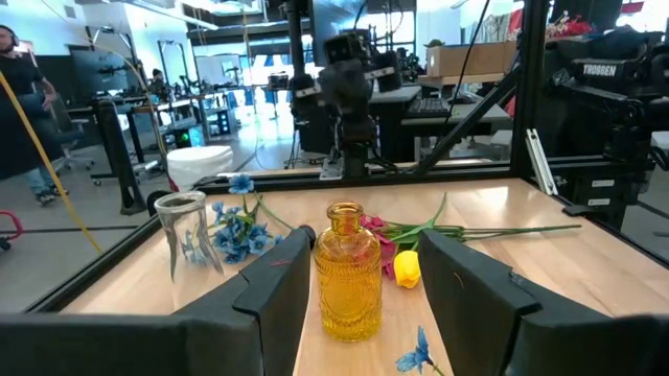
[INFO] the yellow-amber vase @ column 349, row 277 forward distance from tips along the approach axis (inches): 6.6
